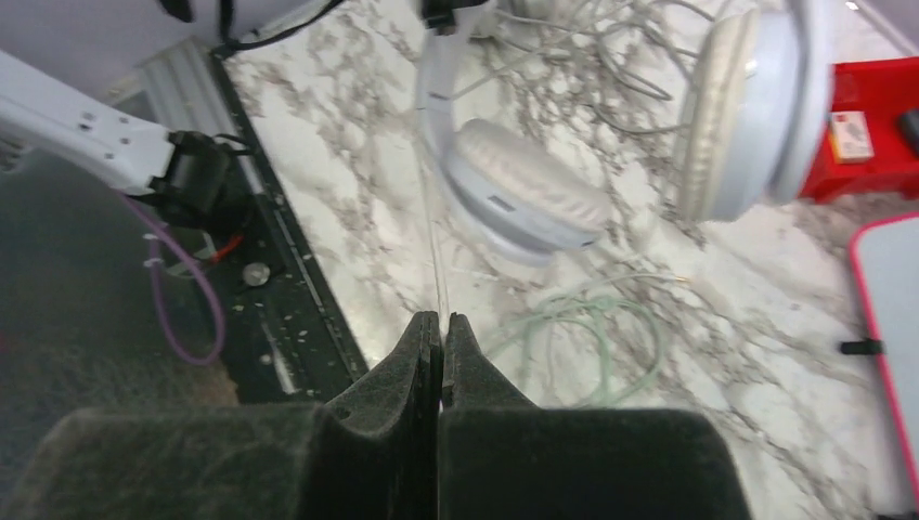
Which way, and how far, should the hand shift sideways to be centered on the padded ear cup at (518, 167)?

right 0.033 m

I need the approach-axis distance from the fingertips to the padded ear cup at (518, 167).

0.100 m

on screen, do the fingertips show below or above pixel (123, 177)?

below

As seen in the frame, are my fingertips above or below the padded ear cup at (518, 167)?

below

